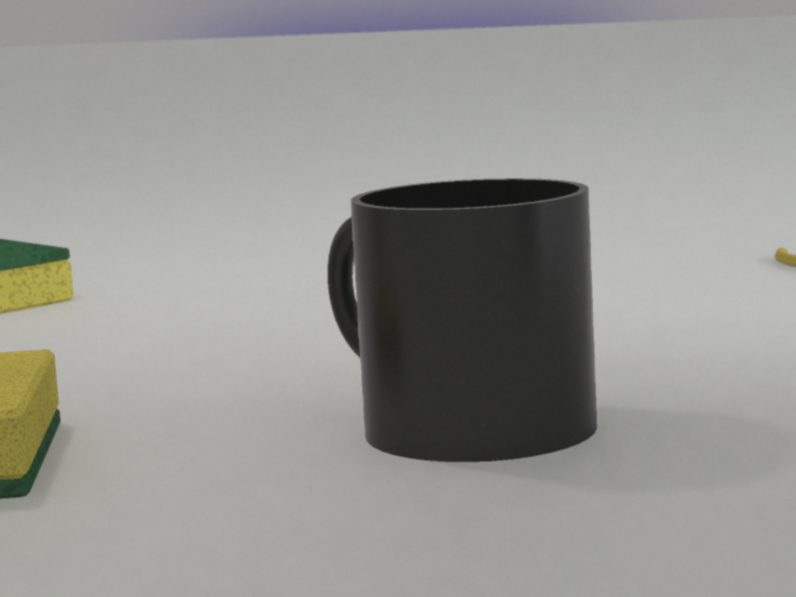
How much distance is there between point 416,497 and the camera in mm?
522

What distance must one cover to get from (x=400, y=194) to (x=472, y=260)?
2.92 inches

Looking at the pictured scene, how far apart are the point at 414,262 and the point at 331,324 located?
9.87 inches

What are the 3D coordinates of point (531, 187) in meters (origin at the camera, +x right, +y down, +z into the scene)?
(0.048, -0.040, 0.609)

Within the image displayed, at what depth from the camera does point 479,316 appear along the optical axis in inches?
21.54

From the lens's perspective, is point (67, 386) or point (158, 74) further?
point (158, 74)

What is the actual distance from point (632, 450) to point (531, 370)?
0.141 feet

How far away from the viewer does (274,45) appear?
4956 millimetres

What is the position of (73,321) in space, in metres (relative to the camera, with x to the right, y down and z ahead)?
(-0.160, 0.012, 0.840)

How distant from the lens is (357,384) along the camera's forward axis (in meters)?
0.67

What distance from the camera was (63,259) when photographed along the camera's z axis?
89.2 centimetres

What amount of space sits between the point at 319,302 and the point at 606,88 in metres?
1.53

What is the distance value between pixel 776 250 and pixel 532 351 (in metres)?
0.42

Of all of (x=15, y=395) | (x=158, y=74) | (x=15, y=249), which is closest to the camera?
(x=15, y=395)

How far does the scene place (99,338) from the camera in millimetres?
794

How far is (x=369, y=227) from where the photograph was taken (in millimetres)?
561

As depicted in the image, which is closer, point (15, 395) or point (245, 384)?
point (15, 395)

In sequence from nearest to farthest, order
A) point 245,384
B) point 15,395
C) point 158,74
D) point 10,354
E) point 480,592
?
point 480,592 < point 15,395 < point 10,354 < point 245,384 < point 158,74

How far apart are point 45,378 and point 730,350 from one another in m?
0.28

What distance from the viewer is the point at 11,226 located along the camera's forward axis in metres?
1.22

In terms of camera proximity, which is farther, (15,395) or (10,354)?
(10,354)

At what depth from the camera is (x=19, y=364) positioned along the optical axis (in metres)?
0.61

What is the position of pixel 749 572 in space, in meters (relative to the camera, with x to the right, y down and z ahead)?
(0.091, 0.071, 0.441)
